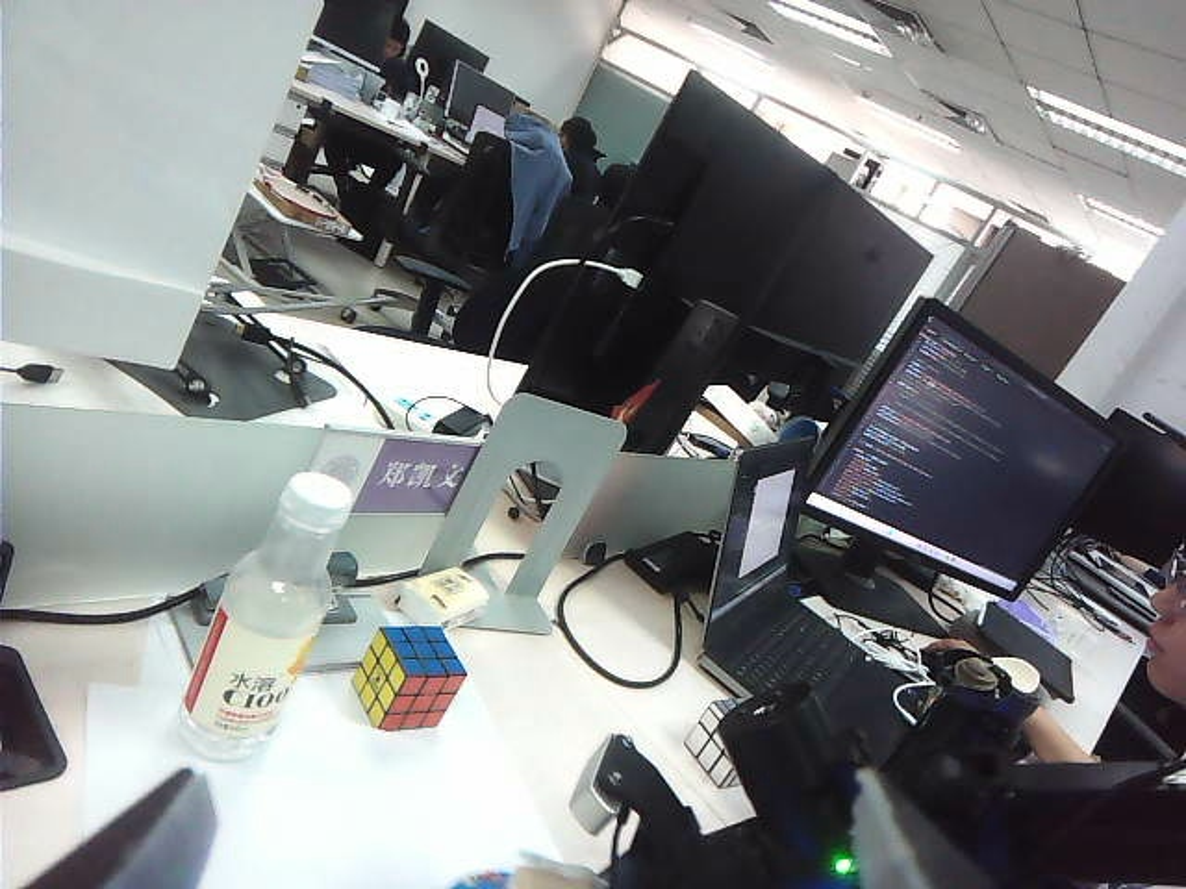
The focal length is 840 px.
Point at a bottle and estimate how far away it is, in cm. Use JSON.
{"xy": [260, 628], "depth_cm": 52.5}
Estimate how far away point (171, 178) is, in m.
0.62
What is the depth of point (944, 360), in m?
1.29
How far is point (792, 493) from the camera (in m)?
1.24
